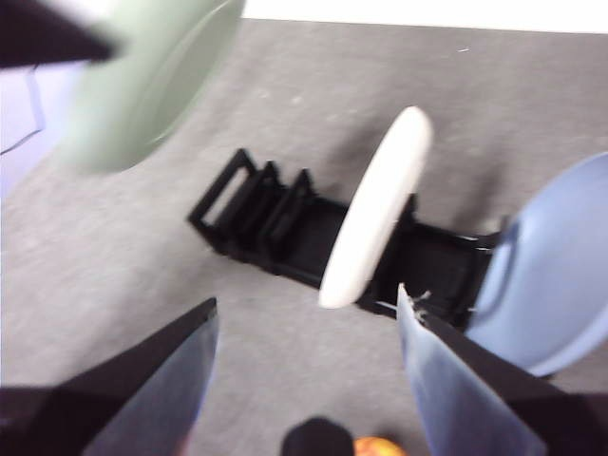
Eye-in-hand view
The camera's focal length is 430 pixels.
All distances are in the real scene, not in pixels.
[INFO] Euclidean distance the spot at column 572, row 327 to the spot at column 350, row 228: 156 millimeters
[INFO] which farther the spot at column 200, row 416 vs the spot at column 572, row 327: the spot at column 200, row 416
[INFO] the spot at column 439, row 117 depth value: 582 millimeters
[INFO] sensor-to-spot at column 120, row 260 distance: 595 millimeters
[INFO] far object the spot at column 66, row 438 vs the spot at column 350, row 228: the spot at column 350, row 228
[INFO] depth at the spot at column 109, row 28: 222 millimeters
